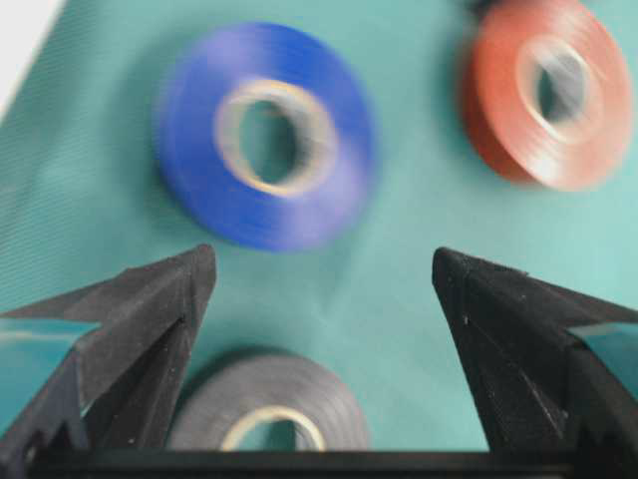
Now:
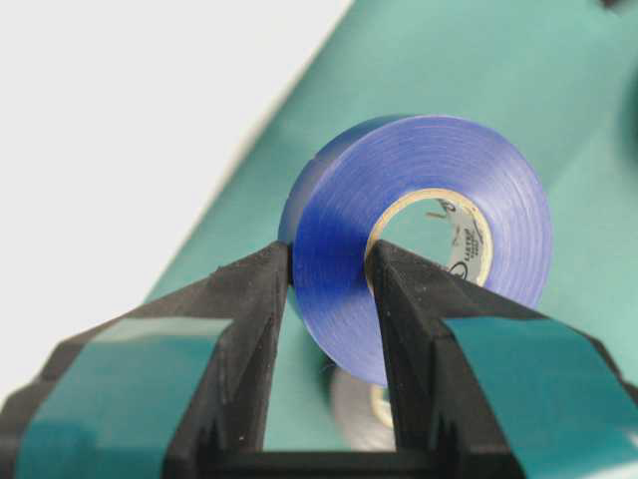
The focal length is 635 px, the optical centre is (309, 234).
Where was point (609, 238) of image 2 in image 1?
[464, 233]
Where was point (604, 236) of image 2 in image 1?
[458, 232]
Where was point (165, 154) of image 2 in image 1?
out of view
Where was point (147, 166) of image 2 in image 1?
out of view
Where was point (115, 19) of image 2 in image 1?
out of view
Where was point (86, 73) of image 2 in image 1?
out of view
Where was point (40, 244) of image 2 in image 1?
out of view
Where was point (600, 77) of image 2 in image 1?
[406, 61]
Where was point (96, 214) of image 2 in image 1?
out of view
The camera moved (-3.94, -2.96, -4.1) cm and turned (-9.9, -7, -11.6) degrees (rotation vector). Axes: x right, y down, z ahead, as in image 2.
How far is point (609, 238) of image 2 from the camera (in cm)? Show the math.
Same point in image 1: (464, 233)
Lens distortion: small
Without the rotation = (464, 233) rotated by (9.9, 7, 11.6) degrees = (559, 162)
Shift in y = 162 - 238 = -76 px
Pixels from centre = 162 - 234 = -72 px
Depth = (focal length * move down - pixels from centre * move ahead) / shift = (635 * (-2.96) - (-72) * (-4.1)) / (-76) = (-1879.6 - 295.2) / (-76) = -2174.8 / (-76) = 28.6 cm
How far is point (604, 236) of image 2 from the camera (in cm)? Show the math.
Same point in image 1: (458, 232)
Lens distortion: small
Without the rotation = (458, 232) rotated by (9.9, 7, 11.6) degrees = (553, 160)
Shift in y = 160 - 236 = -76 px
Pixels from centre = 160 - 234 = -74 px
Depth = (focal length * move down - pixels from centre * move ahead) / shift = (635 * (-2.96) - (-74) * (-4.1)) / (-76) = (-1879.6 - 303.4) / (-76) = -2183 / (-76) = 28.7 cm
